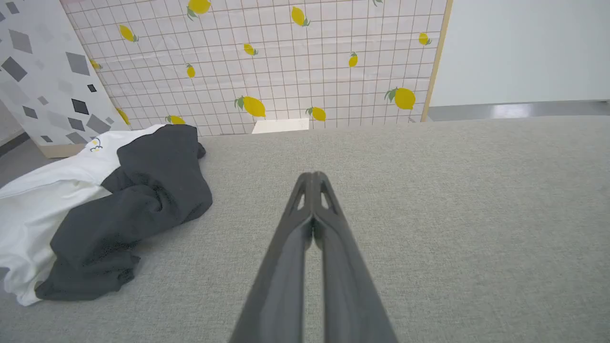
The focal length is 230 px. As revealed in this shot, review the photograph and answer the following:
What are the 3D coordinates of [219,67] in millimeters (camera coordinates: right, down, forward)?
(-305, -356, 870)

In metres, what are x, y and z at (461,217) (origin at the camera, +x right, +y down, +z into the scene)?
(0.174, 0.059, 0.250)

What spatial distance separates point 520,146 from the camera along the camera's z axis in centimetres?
34.7

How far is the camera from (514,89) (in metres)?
1.06

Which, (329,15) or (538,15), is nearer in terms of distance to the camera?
(329,15)

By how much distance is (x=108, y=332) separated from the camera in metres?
0.20

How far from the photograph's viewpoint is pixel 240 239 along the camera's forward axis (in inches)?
10.19

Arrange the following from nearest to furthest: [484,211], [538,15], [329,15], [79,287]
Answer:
[79,287]
[484,211]
[329,15]
[538,15]

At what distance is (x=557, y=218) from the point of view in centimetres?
23.6

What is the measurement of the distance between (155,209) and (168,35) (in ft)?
2.66

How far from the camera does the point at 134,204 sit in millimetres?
235

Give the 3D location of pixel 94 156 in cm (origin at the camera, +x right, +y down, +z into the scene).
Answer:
(-25.9, -0.9, 28.7)

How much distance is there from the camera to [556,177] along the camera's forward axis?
0.930ft

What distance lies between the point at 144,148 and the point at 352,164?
0.899ft

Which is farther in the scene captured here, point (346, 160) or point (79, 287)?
point (346, 160)

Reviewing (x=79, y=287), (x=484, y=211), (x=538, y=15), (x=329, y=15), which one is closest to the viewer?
(x=79, y=287)

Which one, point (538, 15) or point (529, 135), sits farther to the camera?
point (538, 15)

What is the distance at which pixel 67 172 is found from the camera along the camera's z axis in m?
0.24

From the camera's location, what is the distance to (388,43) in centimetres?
80.0

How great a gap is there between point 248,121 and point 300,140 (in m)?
0.65

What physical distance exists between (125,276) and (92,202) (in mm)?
83

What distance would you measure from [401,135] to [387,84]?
0.57 meters

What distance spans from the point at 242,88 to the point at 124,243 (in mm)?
786
